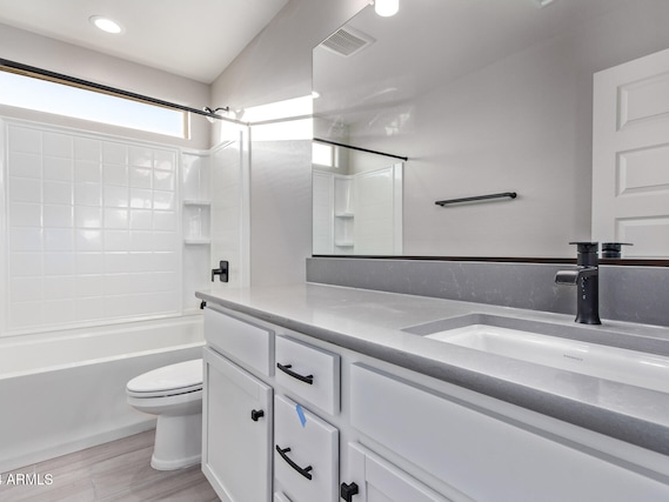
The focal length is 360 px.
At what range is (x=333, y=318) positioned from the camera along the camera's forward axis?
935 mm

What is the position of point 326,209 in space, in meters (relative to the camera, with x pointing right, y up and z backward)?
(-0.04, 0.22, -1.91)

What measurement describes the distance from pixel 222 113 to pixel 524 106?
2.61 m

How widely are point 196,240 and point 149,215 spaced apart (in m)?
0.41

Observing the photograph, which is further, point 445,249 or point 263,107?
point 263,107

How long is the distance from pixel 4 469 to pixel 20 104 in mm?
2277

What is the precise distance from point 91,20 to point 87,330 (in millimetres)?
2133

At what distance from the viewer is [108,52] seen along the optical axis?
275 centimetres

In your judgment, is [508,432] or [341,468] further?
[341,468]

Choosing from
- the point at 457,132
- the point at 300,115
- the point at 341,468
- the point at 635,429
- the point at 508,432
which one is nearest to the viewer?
the point at 635,429

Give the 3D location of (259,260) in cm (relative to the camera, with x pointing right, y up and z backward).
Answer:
(-50, -6, -240)

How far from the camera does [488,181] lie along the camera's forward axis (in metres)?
1.15

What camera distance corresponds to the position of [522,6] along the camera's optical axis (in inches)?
42.7

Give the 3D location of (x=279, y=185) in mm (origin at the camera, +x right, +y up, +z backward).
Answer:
(-344, 413, -2251)

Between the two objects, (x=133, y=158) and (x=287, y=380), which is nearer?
(x=287, y=380)

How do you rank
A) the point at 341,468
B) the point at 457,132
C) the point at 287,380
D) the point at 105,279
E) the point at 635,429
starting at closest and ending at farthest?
1. the point at 635,429
2. the point at 341,468
3. the point at 287,380
4. the point at 457,132
5. the point at 105,279

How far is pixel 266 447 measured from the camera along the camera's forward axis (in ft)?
3.51

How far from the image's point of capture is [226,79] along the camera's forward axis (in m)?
2.98

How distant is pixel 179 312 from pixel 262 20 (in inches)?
91.6

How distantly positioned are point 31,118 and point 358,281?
2.63 meters

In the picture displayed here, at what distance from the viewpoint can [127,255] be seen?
2.89 m

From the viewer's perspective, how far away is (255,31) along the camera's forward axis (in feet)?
8.07

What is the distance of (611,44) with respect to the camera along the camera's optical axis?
2.92 feet
